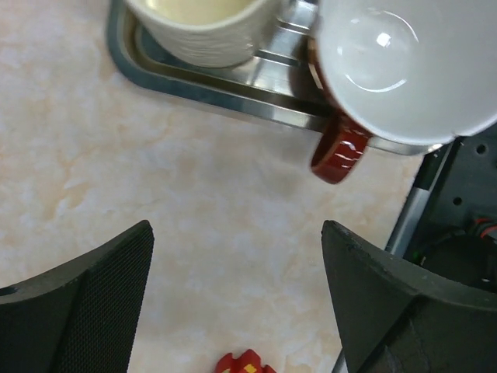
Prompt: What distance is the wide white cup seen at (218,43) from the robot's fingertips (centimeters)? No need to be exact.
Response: Distance is 10 cm.

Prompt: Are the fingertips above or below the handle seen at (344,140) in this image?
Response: In the image, the fingertips are below the handle seen at (344,140).

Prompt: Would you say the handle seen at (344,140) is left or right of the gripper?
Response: Right, as far as I can tell.

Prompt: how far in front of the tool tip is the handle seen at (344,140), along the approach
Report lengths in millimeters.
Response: Roughly 54 mm.

